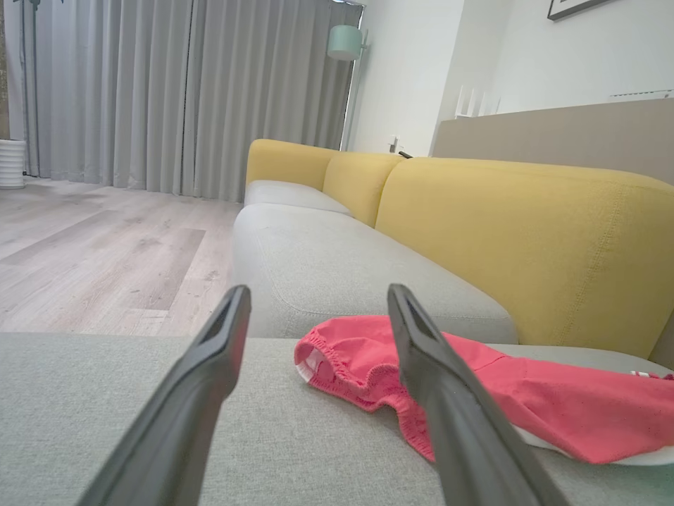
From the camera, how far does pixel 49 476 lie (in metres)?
0.188

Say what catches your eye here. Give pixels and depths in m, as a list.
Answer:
- yellow backrest (534, 238): 0.819 m
- garment (570, 408): 0.289 m

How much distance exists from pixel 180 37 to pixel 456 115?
8.522 ft

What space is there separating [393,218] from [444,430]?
1.503 meters

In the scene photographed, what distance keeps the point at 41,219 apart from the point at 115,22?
2.066 meters

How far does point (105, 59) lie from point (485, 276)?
3.546 metres

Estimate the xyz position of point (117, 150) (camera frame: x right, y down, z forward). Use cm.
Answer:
(-202.3, -95.1, 308.2)

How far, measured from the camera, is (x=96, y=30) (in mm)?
2814

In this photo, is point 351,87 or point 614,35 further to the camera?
point 351,87

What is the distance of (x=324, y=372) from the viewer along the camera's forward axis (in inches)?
12.42

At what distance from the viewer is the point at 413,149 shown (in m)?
2.112

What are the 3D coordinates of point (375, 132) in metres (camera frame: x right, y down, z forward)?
(0.288, -0.918, 2.706)

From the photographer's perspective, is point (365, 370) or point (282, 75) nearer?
point (365, 370)

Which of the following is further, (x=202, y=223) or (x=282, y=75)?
(x=282, y=75)

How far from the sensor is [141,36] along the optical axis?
115.03 inches

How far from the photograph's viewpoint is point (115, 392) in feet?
0.888

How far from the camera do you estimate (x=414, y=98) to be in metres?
2.144

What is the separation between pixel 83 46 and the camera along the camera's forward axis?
2814 millimetres
